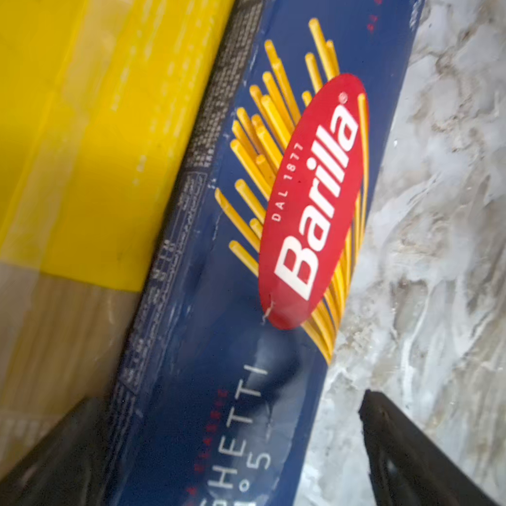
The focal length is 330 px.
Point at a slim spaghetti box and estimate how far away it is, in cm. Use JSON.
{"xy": [226, 360], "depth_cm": 10.1}
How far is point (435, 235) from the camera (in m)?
0.208
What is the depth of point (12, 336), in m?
0.082
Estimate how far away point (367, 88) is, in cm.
12.5
